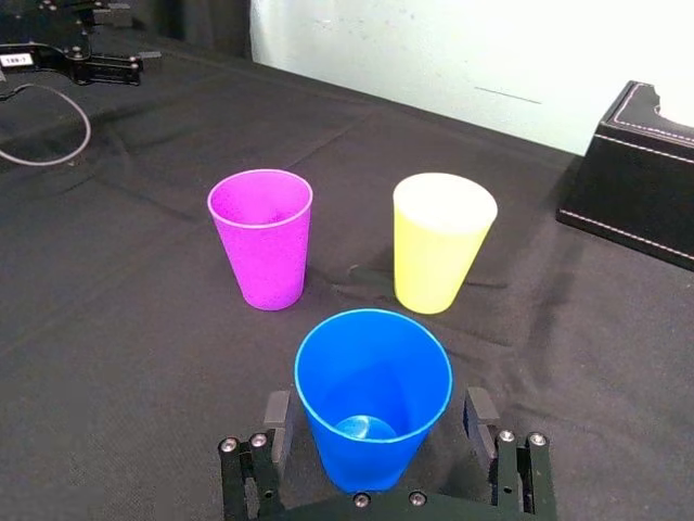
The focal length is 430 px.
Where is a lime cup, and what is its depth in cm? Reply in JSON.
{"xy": [441, 242], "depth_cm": 24.7}
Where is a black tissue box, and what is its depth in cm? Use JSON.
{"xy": [642, 175], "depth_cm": 32.9}
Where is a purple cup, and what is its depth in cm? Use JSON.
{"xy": [261, 253], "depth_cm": 25.4}
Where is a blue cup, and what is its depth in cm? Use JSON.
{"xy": [371, 398], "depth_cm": 23.4}
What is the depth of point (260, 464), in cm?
14.5
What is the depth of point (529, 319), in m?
0.304
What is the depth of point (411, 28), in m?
0.780
